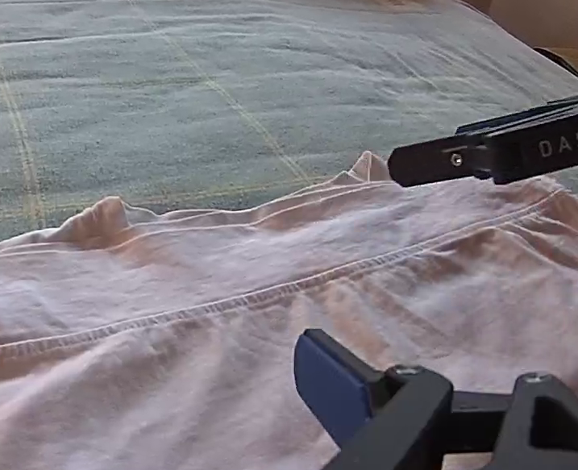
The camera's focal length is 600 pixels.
Operator: Is point (1, 181) further away from the camera than point (373, 37)? True or false?
Robot: False.
Operator: Measure how far point (373, 37) and point (110, 225) are from each other. (Unit: centimeters) Just the number.
Robot: 45.9
Operator: How much more remote from the camera is point (279, 117) than point (416, 442)? (Unit: centimeters) Just the number.
Robot: 34.4
Operator: Depth to point (375, 15), please. (Unit: centimeters) Just the number.
Robot: 73.0
Operator: Would you say point (110, 225) lies more than 40 cm from where the camera is? True or false?
Robot: False.
Operator: Let me know the depth of point (258, 232). (Unit: centimeters) Just the number.
Robot: 31.6
